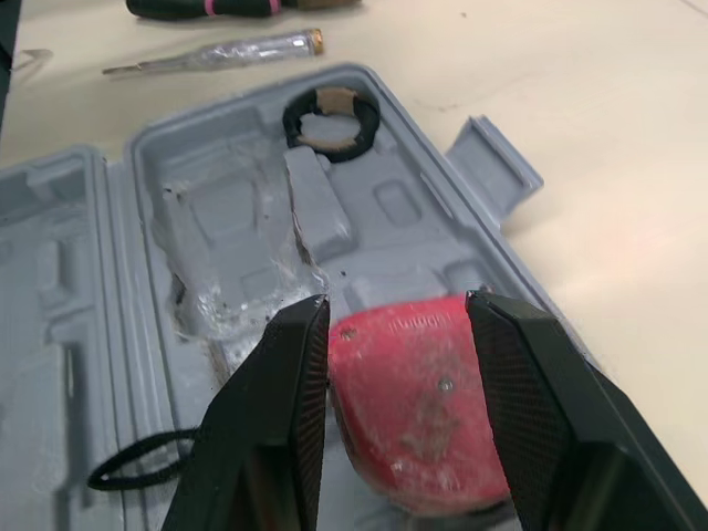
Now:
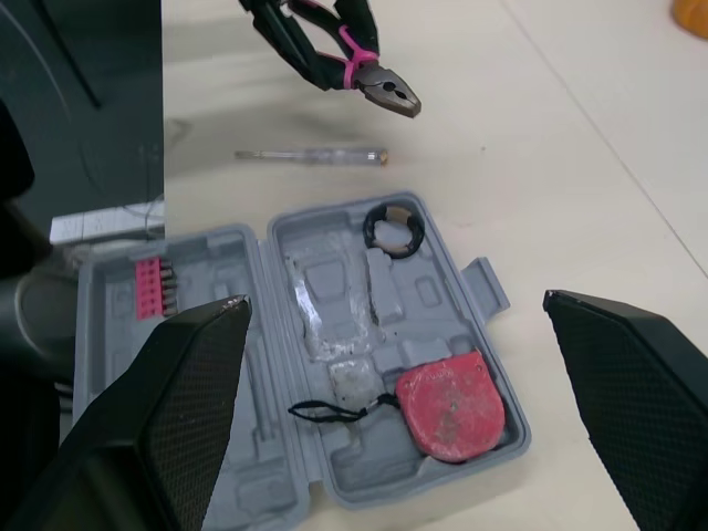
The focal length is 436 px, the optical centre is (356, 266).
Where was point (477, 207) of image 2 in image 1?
[464, 77]
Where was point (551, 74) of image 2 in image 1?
out of view
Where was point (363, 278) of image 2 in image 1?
[286, 198]
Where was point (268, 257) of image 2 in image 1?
[129, 189]
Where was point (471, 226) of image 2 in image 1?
[459, 102]
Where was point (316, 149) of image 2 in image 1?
[219, 47]
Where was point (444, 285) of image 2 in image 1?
[422, 186]
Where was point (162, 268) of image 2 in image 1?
out of view
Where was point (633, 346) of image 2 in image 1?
on the gripper
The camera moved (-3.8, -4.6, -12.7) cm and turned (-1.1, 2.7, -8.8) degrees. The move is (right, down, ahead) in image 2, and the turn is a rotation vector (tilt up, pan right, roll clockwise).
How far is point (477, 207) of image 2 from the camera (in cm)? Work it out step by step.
Match in image 1: (464, 77)
Lens distortion: small
Without the rotation = (464, 77) rotated by (1.1, -2.7, 8.8) degrees = (471, 87)
Disparity in y = 87 - 207 = -120 px
Pixels from centre = 87 - 266 = -179 px
Depth = (focal length * move down - pixels from centre * move ahead) / disparity = (436 * (-4.6) - (-179) * (-12.7)) / (-120) = (-2005.6 - 2273.3) / (-120) = -4278.9 / (-120) = 35.7 cm
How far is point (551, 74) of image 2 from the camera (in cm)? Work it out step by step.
Match in image 1: out of view, so can't triangulate
Depth by eye ~ 45.4 cm
